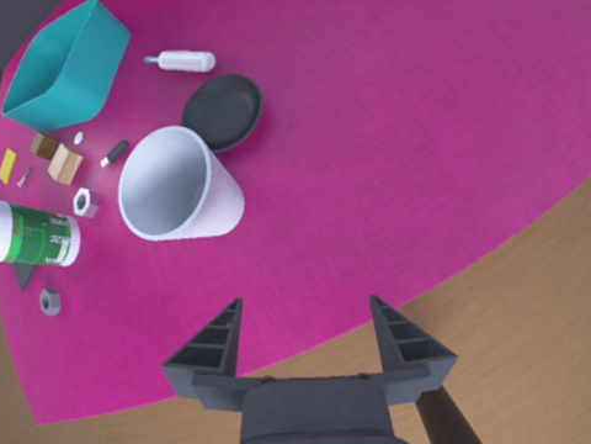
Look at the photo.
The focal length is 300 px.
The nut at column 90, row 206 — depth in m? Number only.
0.300
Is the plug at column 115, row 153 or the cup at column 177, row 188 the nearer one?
cup
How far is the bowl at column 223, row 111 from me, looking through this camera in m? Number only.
0.288
